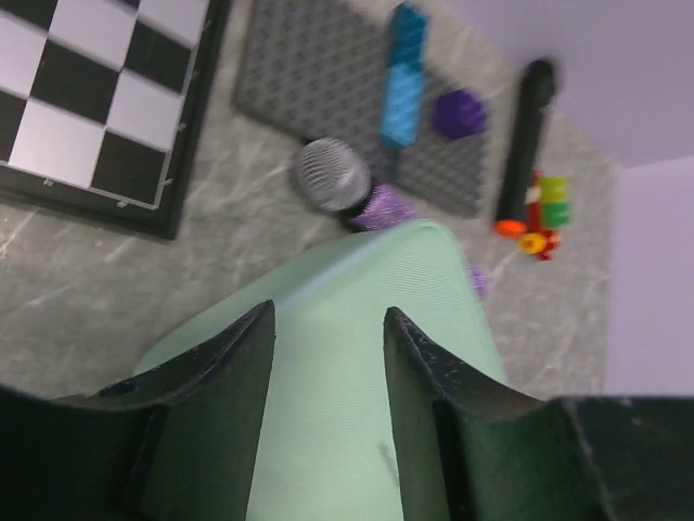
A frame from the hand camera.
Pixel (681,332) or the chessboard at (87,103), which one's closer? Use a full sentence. Of the chessboard at (87,103) and pixel (681,332), the camera is closer to the chessboard at (87,103).
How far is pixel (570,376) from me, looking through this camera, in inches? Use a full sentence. From the lens, pixel (570,376) is about 25.5 in away.
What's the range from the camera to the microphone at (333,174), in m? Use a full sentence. From the lens, the microphone at (333,174) is about 0.305 m away.
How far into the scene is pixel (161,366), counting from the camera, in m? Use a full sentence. The camera is separated from pixel (161,366) by 0.091 m.
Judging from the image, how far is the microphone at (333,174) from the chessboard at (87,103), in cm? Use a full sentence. The actual distance between the microphone at (333,174) and the chessboard at (87,103) is close to 15.4 cm.
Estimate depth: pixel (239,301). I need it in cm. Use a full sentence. From the lens, pixel (239,301) is about 29.1 cm away.
